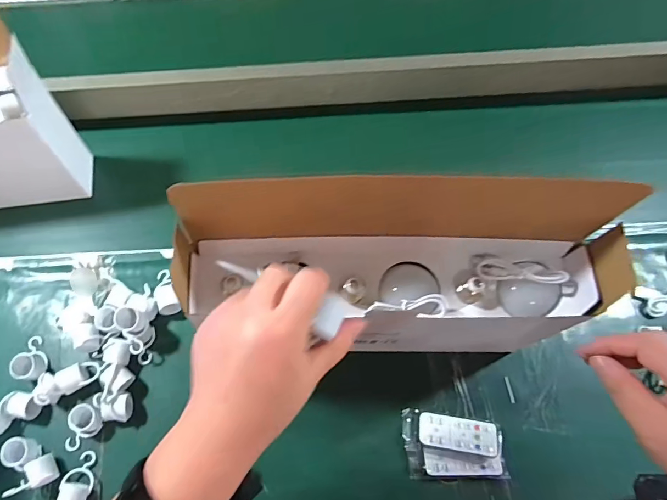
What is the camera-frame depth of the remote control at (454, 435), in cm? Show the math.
Edge pixels: (417, 427), (500, 442)
True size parallel to the image plane ≈ 9.5 cm
Size in the image = √((500 - 417)² + (442 - 427)²) = 84 px
Focal length ≈ 420 px
Distance from the camera = focal length × true size / size in the image = 420 × 9.5 / 84 = 47.5 cm
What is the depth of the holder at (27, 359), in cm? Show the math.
Edge pixels: (42, 339), (10, 375)
True size parallel to the image plane ≈ 5.9 cm
Size in the image = √((42 - 10)² + (375 - 339)²) = 48 px
Distance from the camera = focal length × true size / size in the image = 420 × 5.9 / 48 = 51.6 cm
